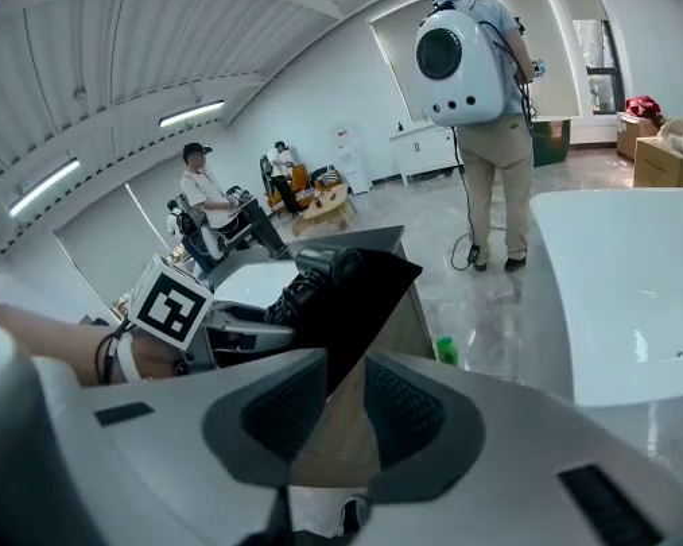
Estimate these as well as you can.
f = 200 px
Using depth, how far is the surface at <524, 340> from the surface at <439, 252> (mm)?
Around 899 millimeters.

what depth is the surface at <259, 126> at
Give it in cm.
Around 366.3 centimeters.

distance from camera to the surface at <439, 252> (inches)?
Around 58.6 inches.

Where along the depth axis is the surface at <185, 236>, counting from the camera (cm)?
Around 296.8 centimeters.

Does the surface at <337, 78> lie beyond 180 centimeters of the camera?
Yes.

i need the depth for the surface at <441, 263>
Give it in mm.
Around 1393 millimeters.

